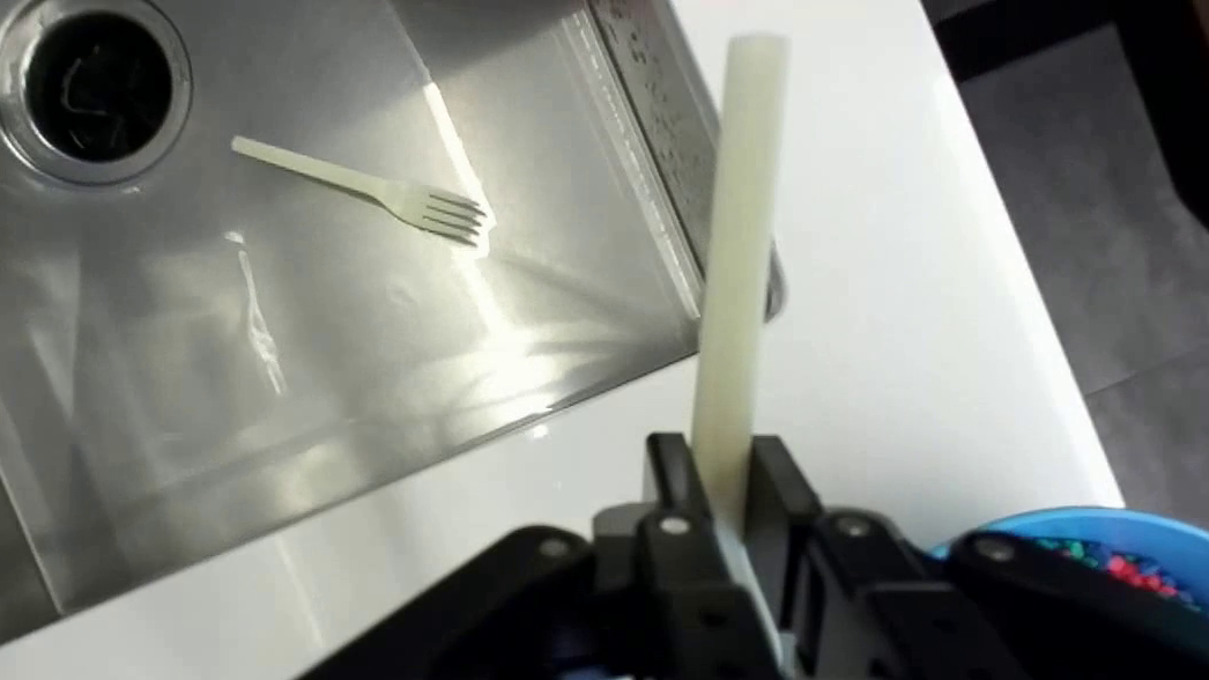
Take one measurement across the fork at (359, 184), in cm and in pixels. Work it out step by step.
Actual span ≈ 15.3 cm
Edges: (231, 142), (484, 226)
Span in pixels = √((484 − 231)² + (226 − 142)²) = 267 px
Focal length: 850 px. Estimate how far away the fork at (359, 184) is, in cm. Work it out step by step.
Distance from the camera = focal length × actual span ÷ span in pixels = 850 × 15.3 ÷ 267 = 48.7 cm
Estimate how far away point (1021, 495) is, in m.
0.318
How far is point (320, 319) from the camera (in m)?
0.492
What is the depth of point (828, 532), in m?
0.127
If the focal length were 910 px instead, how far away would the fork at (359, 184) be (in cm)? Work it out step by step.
Distance from the camera = focal length × actual span ÷ span in pixels = 910 × 15.3 ÷ 267 = 52.1 cm
